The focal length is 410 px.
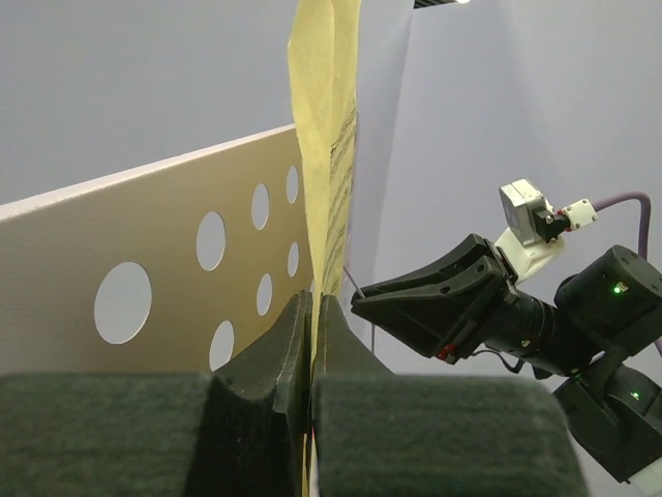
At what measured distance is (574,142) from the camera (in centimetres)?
59.8

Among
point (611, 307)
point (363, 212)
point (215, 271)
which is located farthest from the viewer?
point (363, 212)

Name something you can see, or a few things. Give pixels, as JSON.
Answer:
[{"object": "yellow page", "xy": [329, 155]}]

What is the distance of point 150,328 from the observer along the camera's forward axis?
0.375 feet

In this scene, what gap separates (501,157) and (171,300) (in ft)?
2.236

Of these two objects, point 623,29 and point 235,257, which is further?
point 623,29

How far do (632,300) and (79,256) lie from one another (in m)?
0.343

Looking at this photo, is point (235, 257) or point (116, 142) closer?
point (235, 257)

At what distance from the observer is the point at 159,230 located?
115 mm

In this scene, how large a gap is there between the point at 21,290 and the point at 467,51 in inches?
30.87

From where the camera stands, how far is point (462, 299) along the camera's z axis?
31.8cm

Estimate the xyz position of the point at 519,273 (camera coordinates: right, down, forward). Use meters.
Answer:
(0.147, 0.016, 0.320)

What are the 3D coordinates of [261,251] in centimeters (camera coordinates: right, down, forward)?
(-3.4, -0.1, 18.9)

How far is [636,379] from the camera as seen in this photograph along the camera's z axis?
1.077ft

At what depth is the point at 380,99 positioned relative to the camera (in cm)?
79.8

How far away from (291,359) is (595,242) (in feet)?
2.129

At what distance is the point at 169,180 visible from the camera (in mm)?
118

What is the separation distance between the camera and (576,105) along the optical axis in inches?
23.12
